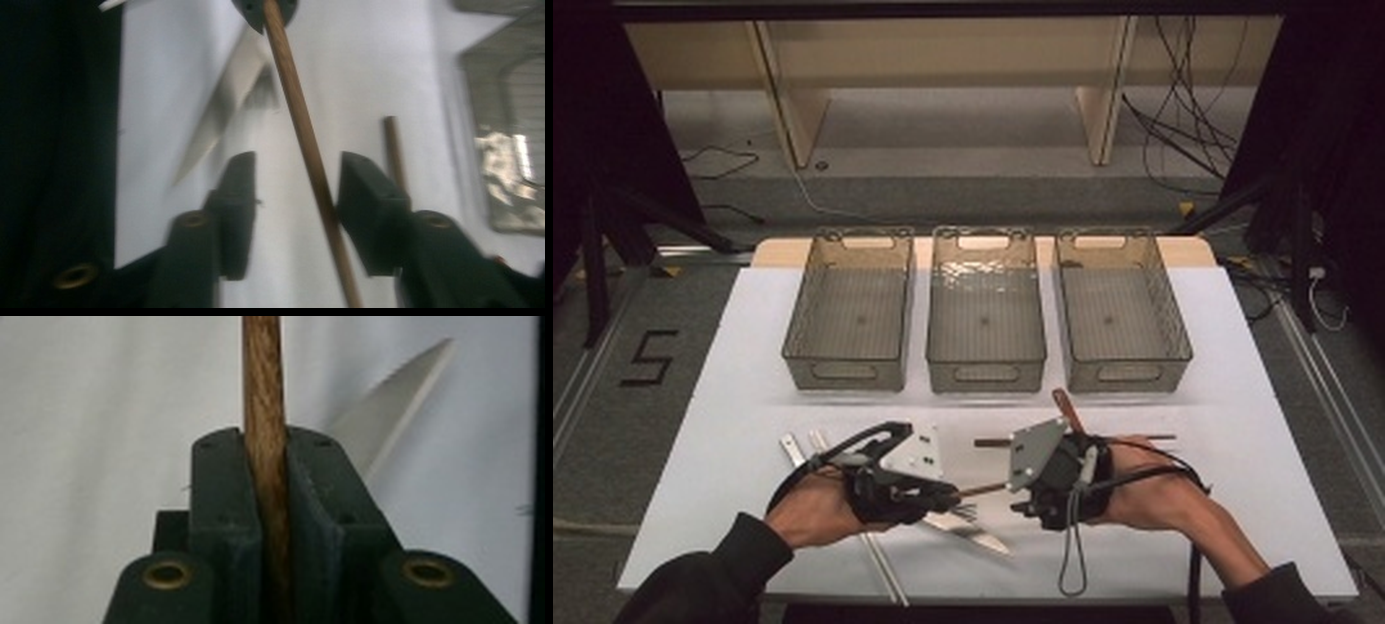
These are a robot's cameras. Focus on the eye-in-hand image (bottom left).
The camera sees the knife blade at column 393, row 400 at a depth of 165 mm.
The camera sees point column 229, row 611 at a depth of 76 mm.
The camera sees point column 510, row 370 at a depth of 200 mm.
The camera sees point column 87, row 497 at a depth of 178 mm.
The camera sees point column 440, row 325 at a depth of 204 mm.
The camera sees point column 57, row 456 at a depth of 181 mm.
